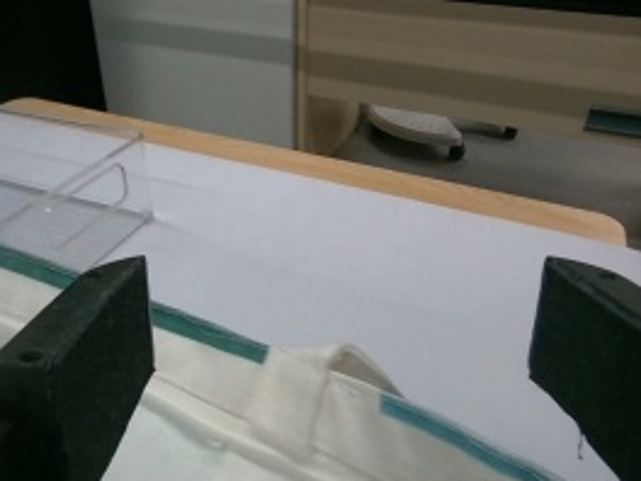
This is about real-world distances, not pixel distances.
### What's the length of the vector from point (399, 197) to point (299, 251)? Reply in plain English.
The distance separating point (399, 197) and point (299, 251) is roughly 0.128 metres.

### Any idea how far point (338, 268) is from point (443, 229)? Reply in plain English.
The segment joining point (338, 268) and point (443, 229) has a length of 0.109 metres.

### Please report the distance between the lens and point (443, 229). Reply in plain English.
In this image, the depth of point (443, 229) is roughly 0.456 metres.

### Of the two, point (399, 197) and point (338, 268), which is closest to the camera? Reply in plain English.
Point (399, 197) and point (338, 268) differ in depth, and the closer of them is point (338, 268).

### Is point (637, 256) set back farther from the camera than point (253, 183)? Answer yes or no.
no

